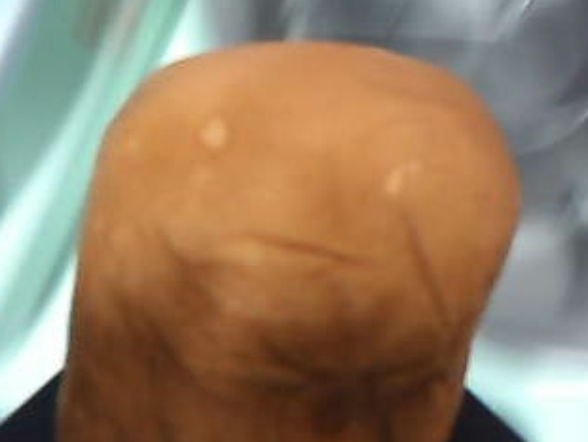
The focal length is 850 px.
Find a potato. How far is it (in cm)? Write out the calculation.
Position in the image: (289, 327)
Endpoints: (73, 318), (464, 370)
Size in pixels = √((464 - 73)² + (370 - 318)²) = 394 px
True size ≈ 3.9 cm
Distance from the camera = focal length · true size / size in pixels = 850 · 3.9 / 394 = 8.4 cm
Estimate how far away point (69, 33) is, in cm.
21.9
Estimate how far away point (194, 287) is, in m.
0.08
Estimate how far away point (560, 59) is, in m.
0.24
